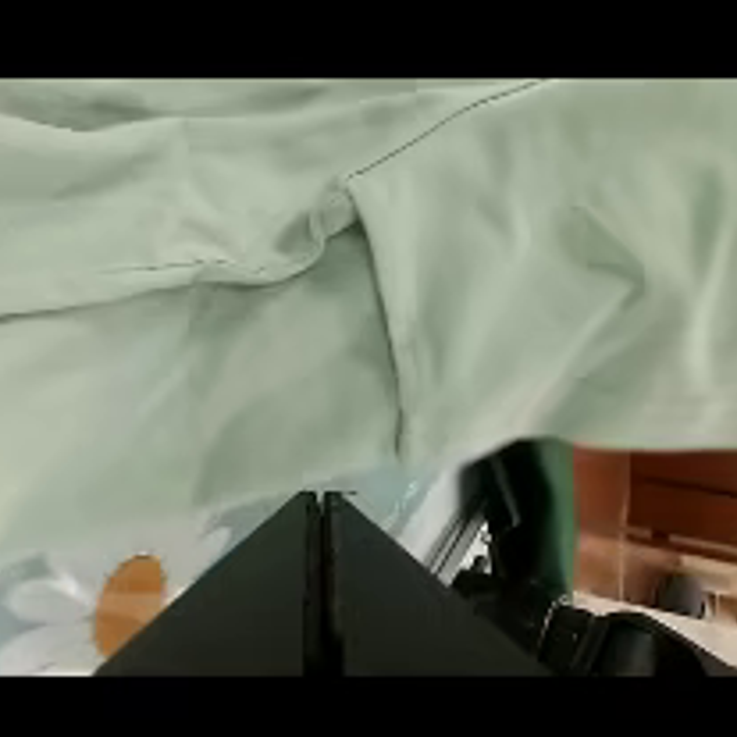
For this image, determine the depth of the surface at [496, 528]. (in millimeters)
Around 659 mm.

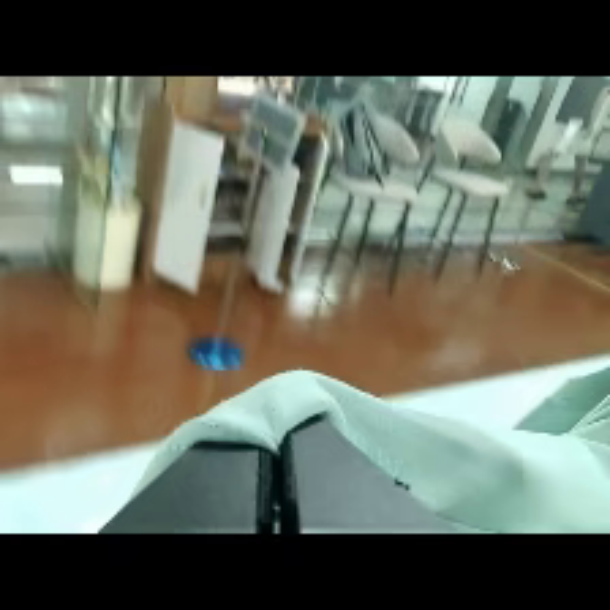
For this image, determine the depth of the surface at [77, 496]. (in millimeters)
Around 931 mm.

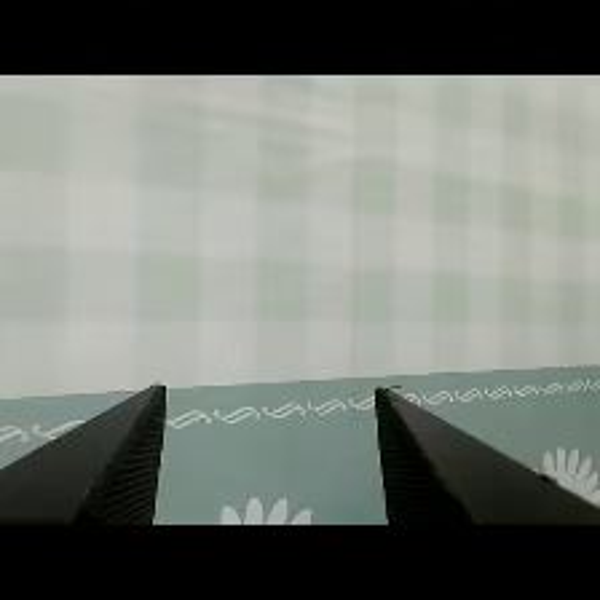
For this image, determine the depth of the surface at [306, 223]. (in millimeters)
Around 424 mm.

